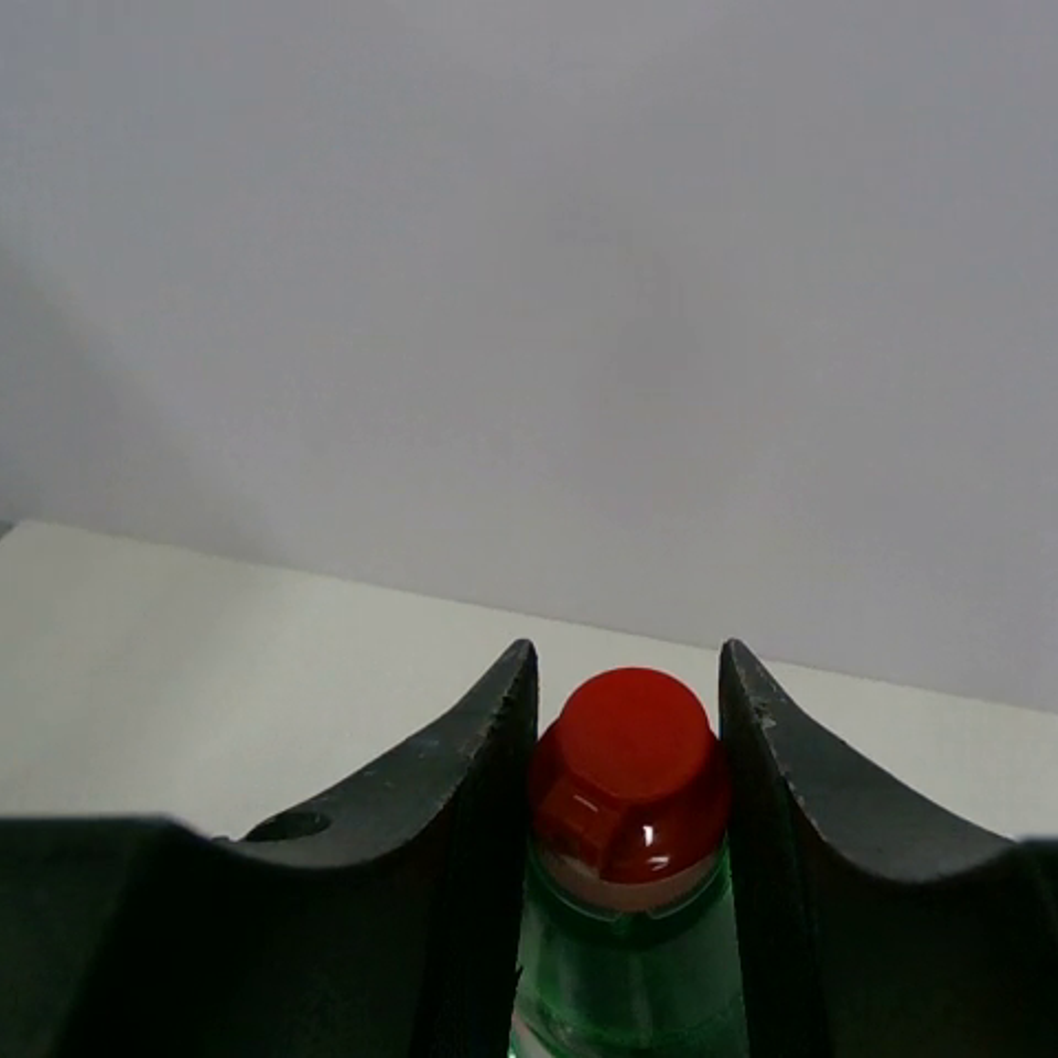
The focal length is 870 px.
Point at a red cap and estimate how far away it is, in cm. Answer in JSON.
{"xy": [631, 781], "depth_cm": 10.8}
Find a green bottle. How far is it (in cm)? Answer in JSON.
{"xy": [631, 964], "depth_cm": 12.3}
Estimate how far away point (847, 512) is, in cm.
56.8
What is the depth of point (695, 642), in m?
0.702
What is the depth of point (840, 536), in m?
0.585
